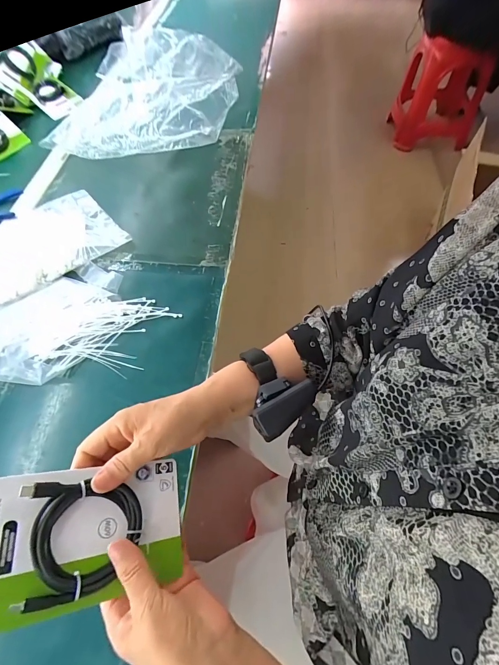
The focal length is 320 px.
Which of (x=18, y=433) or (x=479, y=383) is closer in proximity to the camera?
(x=479, y=383)

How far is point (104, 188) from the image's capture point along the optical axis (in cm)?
64.2

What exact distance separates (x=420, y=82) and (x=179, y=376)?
7.679 feet

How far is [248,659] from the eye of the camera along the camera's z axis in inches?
9.20

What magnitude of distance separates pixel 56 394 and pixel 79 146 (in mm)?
558

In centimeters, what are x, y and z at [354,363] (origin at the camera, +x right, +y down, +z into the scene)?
(11.6, 3.4, 35.6)

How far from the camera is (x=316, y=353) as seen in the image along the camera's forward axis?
0.356 metres

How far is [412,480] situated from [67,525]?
281mm

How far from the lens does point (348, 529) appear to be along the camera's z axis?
259 millimetres

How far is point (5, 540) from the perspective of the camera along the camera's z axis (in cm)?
24.2

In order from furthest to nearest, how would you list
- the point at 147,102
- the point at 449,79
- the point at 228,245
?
the point at 449,79 → the point at 147,102 → the point at 228,245

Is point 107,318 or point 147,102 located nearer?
point 107,318

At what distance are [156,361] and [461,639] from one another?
390mm

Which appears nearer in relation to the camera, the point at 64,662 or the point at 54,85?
the point at 64,662

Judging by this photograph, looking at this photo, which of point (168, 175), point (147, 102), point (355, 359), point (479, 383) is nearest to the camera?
point (479, 383)

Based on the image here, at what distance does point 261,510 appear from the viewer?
613mm

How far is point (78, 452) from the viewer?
0.288 metres

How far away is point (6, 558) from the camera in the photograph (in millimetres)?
238

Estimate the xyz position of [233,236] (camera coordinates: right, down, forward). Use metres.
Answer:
(-0.027, -0.166, 0.558)

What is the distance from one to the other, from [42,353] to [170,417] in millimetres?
275

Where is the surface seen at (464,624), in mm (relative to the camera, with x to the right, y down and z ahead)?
(102, 139, 153)

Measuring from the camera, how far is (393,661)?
19.4 cm

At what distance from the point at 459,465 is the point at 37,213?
70.9cm
